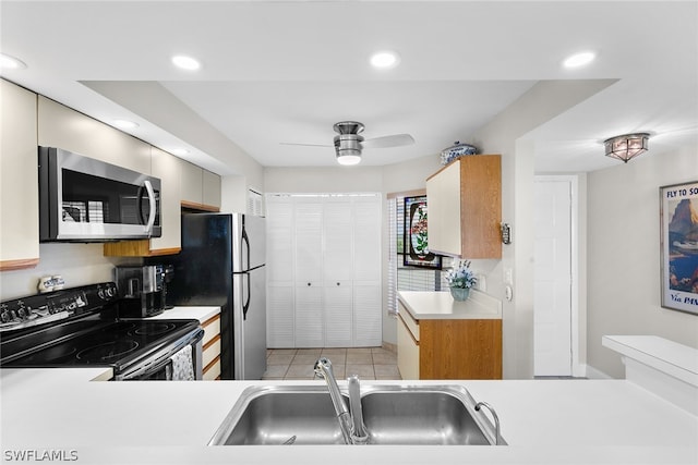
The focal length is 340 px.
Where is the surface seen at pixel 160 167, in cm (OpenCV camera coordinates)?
(-141, -49, 253)

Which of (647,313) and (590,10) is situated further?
(647,313)

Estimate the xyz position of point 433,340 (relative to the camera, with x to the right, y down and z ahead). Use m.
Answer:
(0.64, 0.82, 2.57)

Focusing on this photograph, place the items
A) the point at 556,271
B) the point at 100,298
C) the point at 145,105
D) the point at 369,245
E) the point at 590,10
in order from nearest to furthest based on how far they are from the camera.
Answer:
the point at 590,10 → the point at 145,105 → the point at 100,298 → the point at 556,271 → the point at 369,245

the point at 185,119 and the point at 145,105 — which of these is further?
the point at 185,119

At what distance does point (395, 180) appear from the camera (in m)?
4.29

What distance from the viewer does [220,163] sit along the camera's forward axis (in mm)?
3094

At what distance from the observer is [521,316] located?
2.36 m

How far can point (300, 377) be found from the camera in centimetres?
359

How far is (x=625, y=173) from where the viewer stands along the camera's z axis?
295cm

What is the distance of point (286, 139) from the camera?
10.7ft

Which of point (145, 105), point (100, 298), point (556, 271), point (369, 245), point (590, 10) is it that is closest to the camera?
point (590, 10)

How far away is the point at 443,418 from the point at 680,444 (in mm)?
685

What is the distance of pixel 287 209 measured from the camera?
4438 mm

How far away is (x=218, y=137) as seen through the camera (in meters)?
2.98

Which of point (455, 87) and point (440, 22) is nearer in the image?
point (440, 22)

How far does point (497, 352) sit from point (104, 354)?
255 cm

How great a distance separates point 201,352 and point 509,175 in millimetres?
2585

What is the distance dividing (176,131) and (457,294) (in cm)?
260

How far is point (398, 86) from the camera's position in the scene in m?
2.15

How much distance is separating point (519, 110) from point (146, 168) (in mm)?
2610

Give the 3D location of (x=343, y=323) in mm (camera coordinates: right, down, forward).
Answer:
(-79, 1208, 4434)

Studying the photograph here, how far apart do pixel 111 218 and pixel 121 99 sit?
0.67 metres
